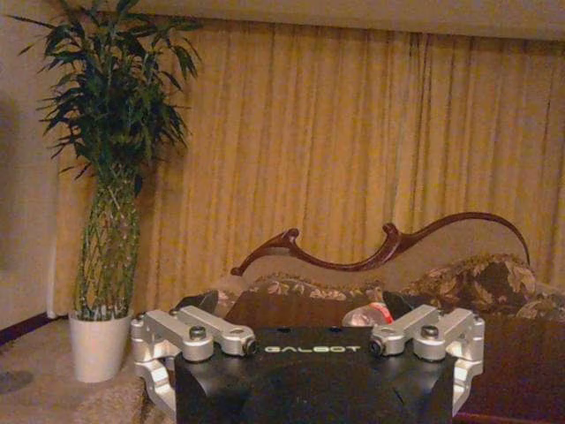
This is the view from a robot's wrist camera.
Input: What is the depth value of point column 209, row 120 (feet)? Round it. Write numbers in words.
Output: Eight feet
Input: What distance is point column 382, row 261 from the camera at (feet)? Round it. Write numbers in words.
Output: Seven feet
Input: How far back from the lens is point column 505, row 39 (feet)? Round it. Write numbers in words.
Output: Eight feet
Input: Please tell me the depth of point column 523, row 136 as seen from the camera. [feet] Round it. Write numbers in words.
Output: Eight feet
